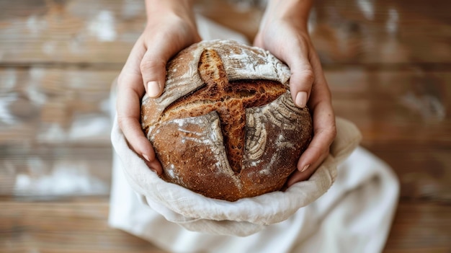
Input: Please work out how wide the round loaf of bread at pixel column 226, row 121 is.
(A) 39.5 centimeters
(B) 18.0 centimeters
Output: (B) 18.0 centimeters
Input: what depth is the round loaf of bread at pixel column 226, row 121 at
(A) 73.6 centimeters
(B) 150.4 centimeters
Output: (A) 73.6 centimeters
